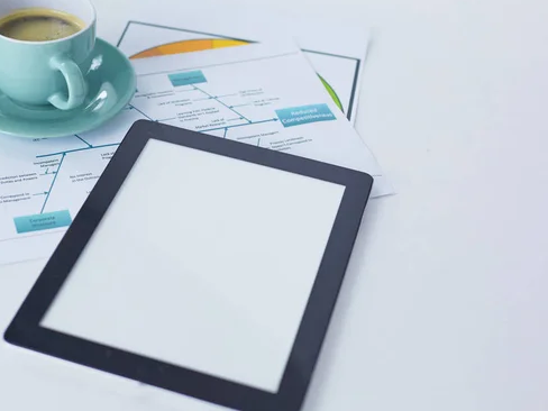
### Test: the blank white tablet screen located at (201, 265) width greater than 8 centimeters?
yep

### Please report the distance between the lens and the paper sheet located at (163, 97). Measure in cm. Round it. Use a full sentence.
The z-distance from the camera to the paper sheet located at (163, 97) is 94 centimeters.

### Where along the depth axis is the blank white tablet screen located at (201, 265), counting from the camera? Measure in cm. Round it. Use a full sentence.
From the viewpoint of this photo, the blank white tablet screen located at (201, 265) is 79 centimeters away.

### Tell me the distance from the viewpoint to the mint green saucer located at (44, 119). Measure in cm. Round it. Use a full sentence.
The depth of the mint green saucer located at (44, 119) is 89 centimeters.

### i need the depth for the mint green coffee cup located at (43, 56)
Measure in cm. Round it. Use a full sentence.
The mint green coffee cup located at (43, 56) has a depth from the camera of 87 centimeters.

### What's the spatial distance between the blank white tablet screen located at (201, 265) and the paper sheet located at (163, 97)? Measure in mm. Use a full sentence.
The distance from the blank white tablet screen located at (201, 265) to the paper sheet located at (163, 97) is 196 millimeters.

